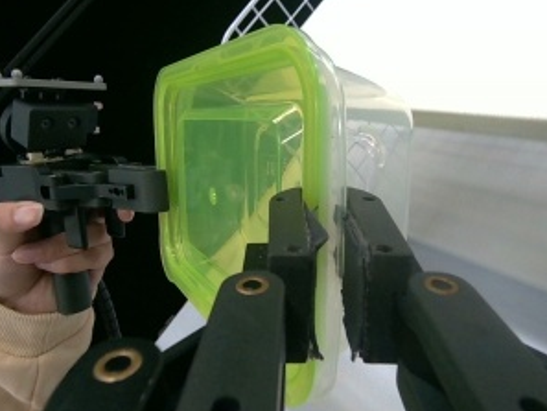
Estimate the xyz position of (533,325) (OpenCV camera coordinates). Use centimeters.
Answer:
(19.8, 9.1, 29.6)

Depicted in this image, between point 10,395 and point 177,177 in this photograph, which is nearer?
point 177,177

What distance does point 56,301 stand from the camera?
304mm

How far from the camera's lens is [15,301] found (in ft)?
1.02

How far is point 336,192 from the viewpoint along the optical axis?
0.11 m

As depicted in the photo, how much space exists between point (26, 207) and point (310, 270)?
234 millimetres

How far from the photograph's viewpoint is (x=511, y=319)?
309 mm

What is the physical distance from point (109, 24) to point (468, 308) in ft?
3.93

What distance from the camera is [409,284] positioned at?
6.9 cm

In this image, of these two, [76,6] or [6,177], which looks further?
[76,6]

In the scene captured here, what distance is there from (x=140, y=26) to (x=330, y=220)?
3.793ft

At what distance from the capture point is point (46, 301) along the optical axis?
0.32m

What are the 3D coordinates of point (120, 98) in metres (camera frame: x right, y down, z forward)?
(-0.423, -0.297, 1.120)

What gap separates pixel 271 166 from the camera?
19.0 cm

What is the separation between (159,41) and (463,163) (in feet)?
3.17

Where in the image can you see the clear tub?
(376, 152)

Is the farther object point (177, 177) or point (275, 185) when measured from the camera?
point (177, 177)

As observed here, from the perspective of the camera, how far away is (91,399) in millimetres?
49
